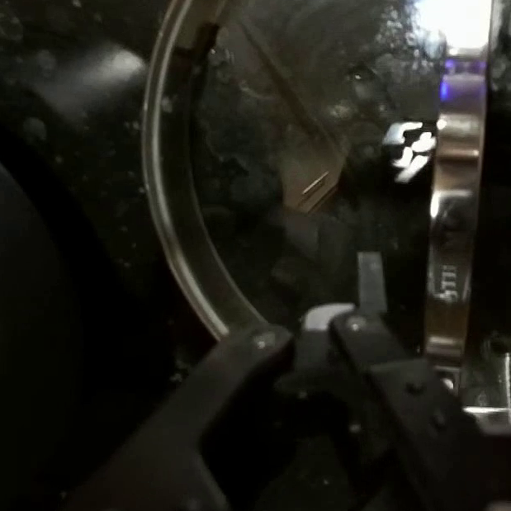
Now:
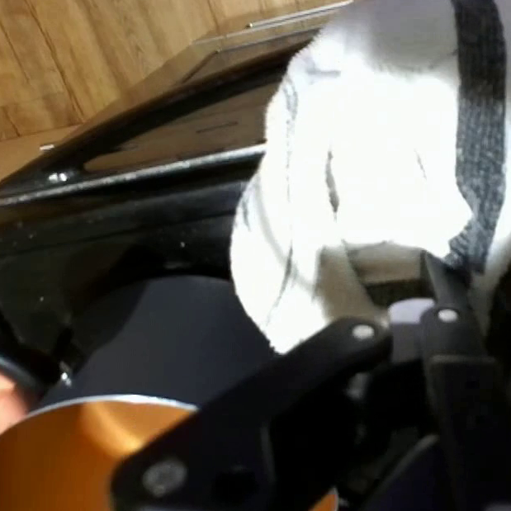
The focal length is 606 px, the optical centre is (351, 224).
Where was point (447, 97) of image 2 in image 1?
out of view
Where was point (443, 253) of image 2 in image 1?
moved
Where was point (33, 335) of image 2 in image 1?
out of view
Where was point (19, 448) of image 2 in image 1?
out of view
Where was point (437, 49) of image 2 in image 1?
out of view
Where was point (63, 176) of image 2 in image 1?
out of view
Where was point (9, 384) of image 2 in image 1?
out of view
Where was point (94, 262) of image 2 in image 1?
out of view
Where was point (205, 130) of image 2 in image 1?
out of view
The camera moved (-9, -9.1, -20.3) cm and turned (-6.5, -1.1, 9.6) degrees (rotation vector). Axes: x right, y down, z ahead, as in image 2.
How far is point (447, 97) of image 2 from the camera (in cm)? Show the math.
In image 1: out of view, so can't triangulate
Estimated depth ≈ 15.5 cm
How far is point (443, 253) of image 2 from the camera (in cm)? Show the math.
In image 1: it moved, so can't triangulate
Estimated depth ≈ 15.4 cm
